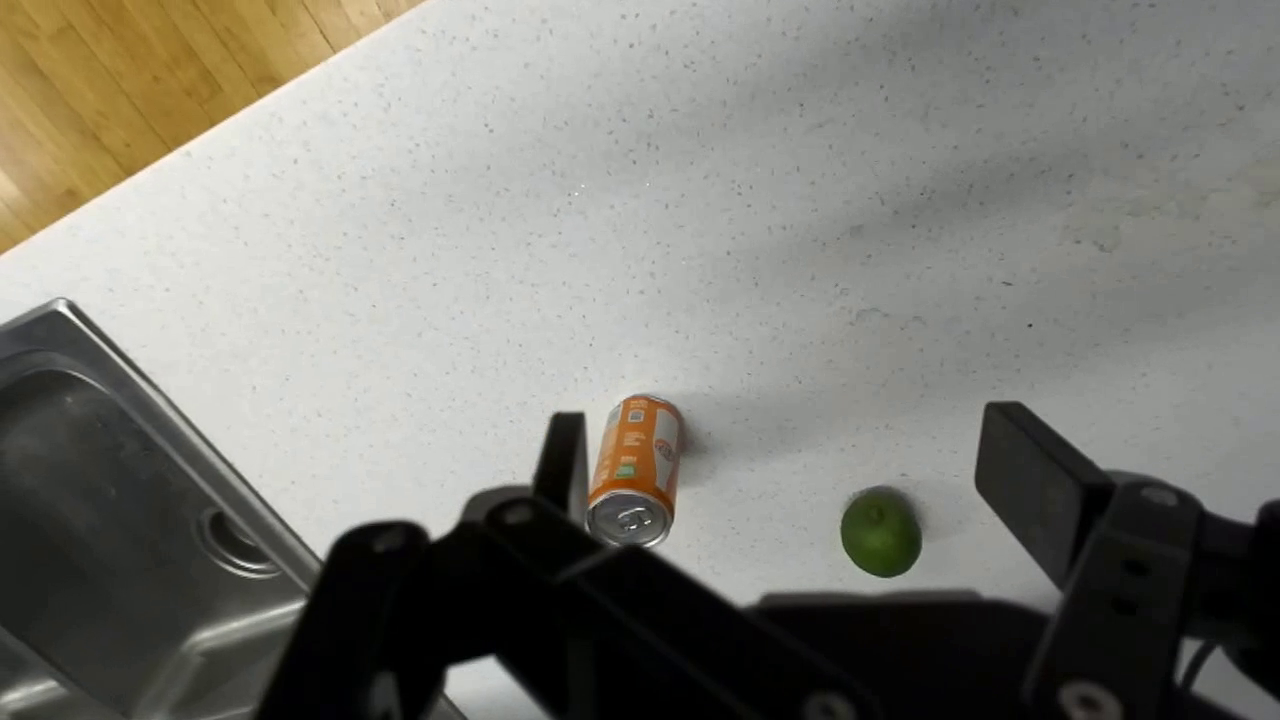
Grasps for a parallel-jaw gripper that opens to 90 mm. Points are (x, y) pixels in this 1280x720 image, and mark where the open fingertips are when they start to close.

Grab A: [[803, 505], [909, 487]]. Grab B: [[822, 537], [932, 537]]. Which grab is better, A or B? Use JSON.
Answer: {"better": "B", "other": "slips"}

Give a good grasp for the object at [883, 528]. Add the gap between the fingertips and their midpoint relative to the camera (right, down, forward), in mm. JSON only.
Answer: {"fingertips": [[827, 534], [931, 515]], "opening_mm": 78, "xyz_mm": [176, 132, 556]}

